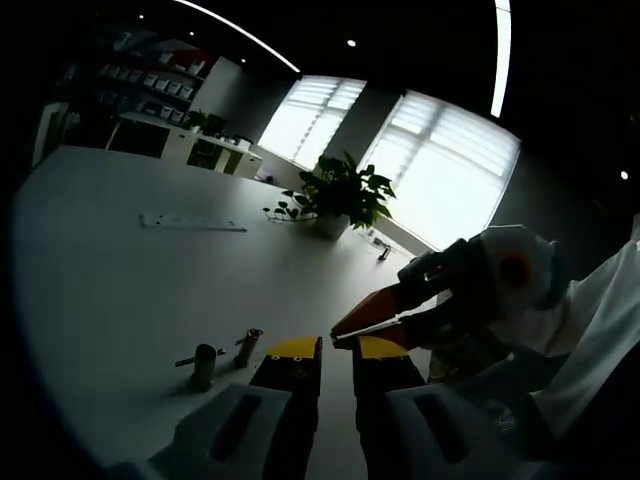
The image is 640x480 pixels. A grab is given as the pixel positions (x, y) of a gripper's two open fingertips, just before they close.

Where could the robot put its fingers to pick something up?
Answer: [[162, 380], [232, 356]]

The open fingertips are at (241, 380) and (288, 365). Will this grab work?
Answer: No

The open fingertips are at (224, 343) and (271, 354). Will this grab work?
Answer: Yes

